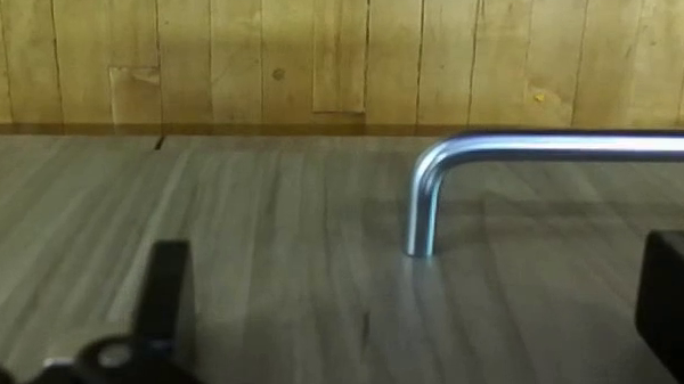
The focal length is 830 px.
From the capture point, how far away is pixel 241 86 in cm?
91.9

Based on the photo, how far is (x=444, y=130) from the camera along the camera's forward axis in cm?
94.9

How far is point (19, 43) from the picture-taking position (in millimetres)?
890

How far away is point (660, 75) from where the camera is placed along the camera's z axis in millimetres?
944

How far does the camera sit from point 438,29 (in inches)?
35.91

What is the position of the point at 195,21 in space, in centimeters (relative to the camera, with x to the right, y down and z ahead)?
(-16.0, -18.7, 89.3)

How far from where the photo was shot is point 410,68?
36.39 inches

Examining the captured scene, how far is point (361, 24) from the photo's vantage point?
35.64 inches

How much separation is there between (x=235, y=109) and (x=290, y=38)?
10.1 centimetres

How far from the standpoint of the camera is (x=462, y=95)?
3.076ft

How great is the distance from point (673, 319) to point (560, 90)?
81.9 centimetres

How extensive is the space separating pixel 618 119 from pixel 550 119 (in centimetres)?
7.5

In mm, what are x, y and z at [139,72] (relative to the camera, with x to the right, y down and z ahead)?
(-226, -134, 908)

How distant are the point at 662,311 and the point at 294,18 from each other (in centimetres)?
77.7
